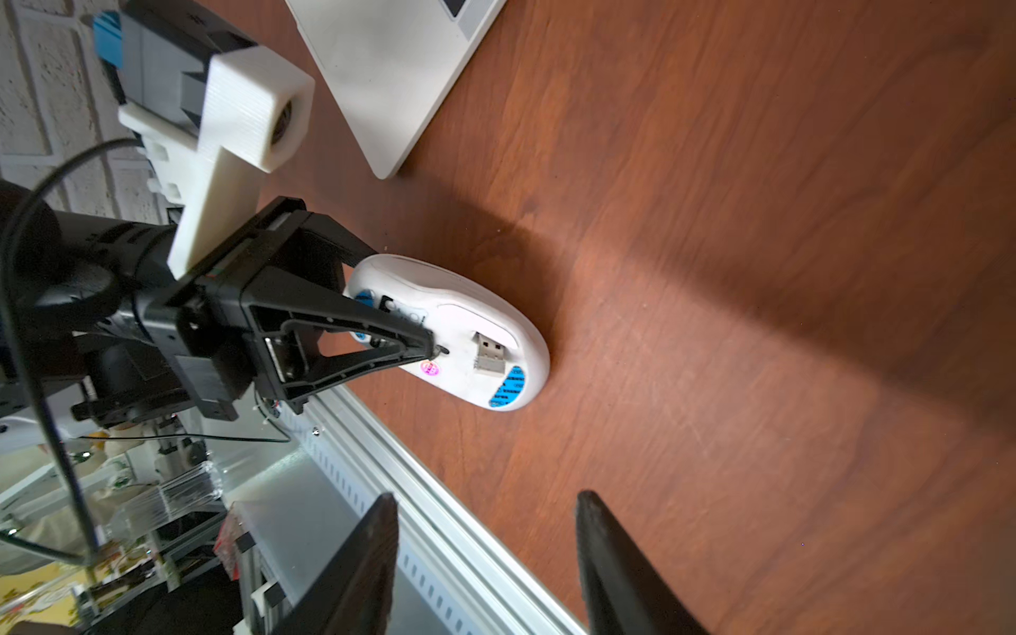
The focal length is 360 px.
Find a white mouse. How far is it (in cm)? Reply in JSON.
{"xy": [455, 329], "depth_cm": 16.7}
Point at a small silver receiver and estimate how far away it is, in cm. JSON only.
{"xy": [490, 353], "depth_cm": 16.9}
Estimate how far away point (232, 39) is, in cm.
12.0
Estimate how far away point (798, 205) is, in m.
0.118
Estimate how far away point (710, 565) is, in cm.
16.2
